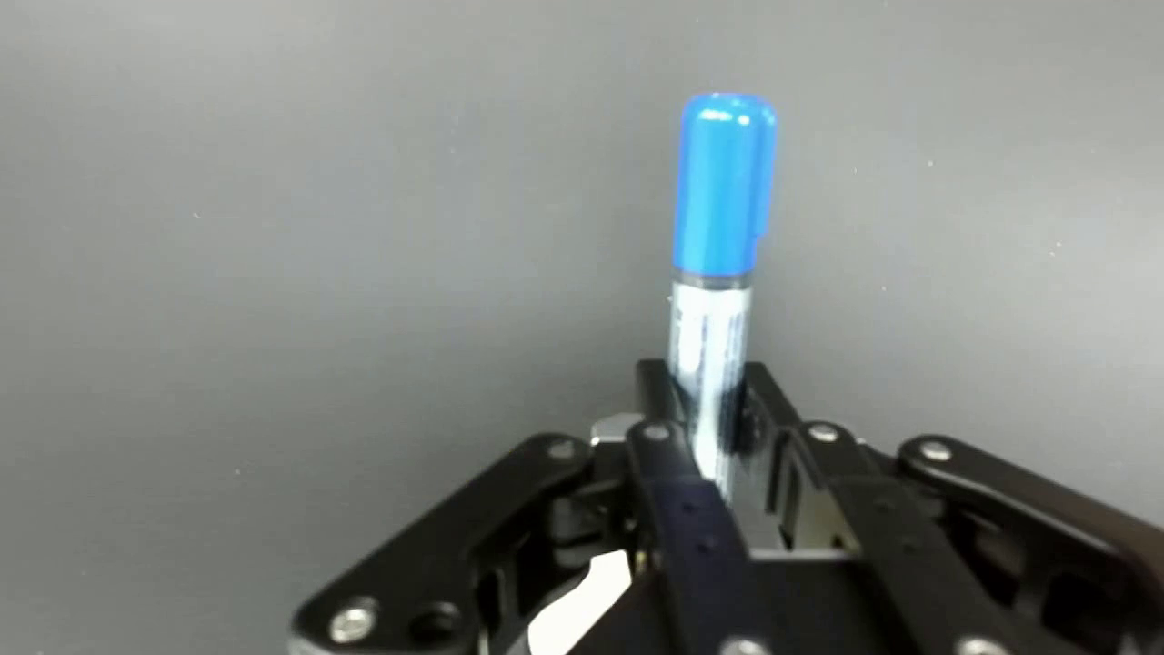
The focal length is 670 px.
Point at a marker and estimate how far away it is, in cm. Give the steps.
Position in the image: (729, 121)
Opposite edges: (672, 290), (750, 297)
Size in the image = √((750 - 672)² + (297 - 290)²) = 78 px
Real size ≈ 1.7 cm
Distance = focal length × real size / size in the image = 670 × 1.7 / 78 = 14.6 cm
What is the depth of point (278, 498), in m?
0.351
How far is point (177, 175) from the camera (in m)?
0.329
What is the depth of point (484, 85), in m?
0.311
